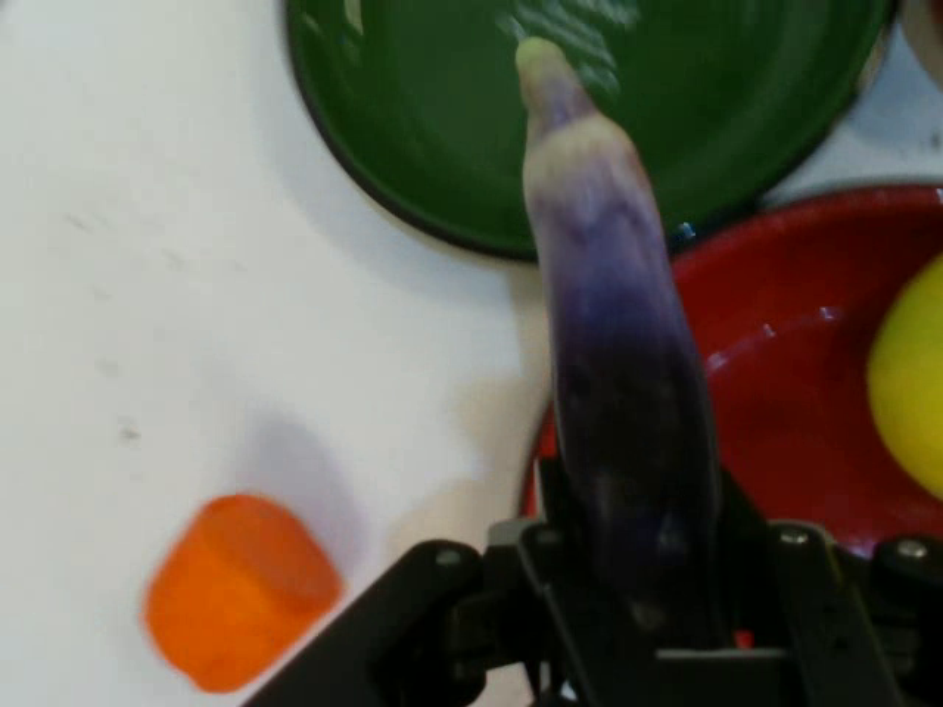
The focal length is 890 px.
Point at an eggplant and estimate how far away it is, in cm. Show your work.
Location: (637, 435)
Endpoints: (551, 352), (689, 332)
Size in pixels = √((689 - 551)² + (352 - 332)²) = 139 px
Real size ≈ 2.5 cm
Distance from the camera = focal length · real size / size in pixels = 890 · 2.5 / 139 = 16.0 cm
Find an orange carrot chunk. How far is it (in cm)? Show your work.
Location: (246, 581)
Endpoints: (165, 657), (301, 524)
Size in pixels = √((301 - 165)² + (657 - 524)²) = 190 px
Real size ≈ 6.6 cm
Distance from the camera = focal length · real size / size in pixels = 890 · 6.6 / 190 = 30.9 cm
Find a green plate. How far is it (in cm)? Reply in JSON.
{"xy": [725, 89], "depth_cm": 32.7}
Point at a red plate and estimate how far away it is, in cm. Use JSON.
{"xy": [787, 295], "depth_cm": 30.8}
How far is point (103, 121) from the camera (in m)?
0.398
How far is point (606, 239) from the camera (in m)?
0.157
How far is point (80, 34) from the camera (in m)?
0.408
